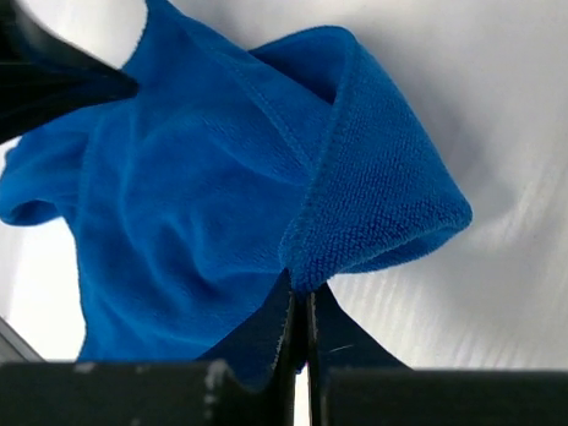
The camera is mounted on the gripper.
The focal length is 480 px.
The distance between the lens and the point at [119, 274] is 0.273 m.
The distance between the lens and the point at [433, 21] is 0.198 m.
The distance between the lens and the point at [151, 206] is 0.262 m.
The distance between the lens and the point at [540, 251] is 0.174 m.
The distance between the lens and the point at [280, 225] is 0.216 m.
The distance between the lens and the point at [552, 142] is 0.172 m.
